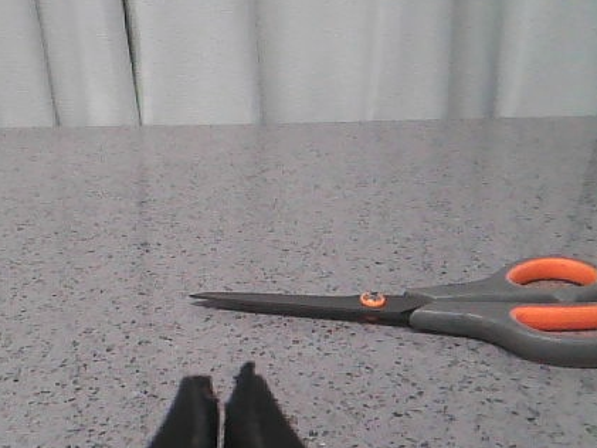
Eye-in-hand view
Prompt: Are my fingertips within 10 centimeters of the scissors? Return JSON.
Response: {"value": false}

